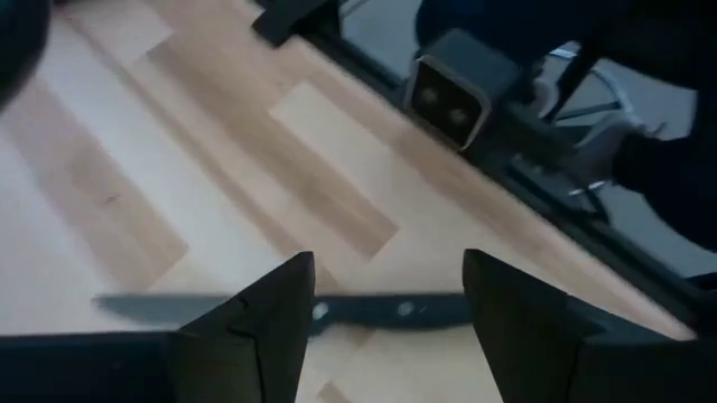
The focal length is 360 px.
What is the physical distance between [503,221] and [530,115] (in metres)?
0.06

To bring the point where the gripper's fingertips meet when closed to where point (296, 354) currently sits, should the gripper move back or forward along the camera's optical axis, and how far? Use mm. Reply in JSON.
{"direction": "back", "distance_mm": 25}

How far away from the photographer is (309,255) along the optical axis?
0.10 meters

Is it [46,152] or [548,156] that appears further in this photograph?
[46,152]

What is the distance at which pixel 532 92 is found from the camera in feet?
0.60

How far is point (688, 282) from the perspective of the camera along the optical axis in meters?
0.18

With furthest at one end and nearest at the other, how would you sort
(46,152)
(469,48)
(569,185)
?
1. (46,152)
2. (569,185)
3. (469,48)

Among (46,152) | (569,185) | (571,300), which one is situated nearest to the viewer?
(571,300)

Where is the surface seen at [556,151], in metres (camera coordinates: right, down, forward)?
(0.094, -0.026, 0.174)

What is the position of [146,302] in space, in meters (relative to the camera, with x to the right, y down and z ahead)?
(-0.112, 0.051, 0.188)

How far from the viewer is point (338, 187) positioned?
0.21 metres

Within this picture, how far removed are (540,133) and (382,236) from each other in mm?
93

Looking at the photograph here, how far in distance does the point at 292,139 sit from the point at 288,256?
73 millimetres

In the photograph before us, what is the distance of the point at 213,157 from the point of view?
0.717ft

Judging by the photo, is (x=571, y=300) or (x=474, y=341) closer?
(x=571, y=300)

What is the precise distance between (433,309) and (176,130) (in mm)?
187

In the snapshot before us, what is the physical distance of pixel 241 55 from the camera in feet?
0.81

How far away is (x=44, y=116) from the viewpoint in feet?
0.78

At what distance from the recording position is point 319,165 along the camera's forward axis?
21.3cm

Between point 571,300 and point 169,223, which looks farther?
point 169,223

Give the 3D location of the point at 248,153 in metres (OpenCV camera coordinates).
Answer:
(-0.068, -0.031, 0.218)

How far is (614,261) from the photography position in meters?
0.18

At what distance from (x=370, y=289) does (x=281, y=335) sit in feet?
0.38

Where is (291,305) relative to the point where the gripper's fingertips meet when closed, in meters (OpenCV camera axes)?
(-0.025, 0.003, -0.031)

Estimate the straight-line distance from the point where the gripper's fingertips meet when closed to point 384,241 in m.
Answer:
0.09

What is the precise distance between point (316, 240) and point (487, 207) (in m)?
0.10

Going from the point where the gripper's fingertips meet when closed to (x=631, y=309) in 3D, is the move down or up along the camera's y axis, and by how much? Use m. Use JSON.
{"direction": "down", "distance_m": 0.032}
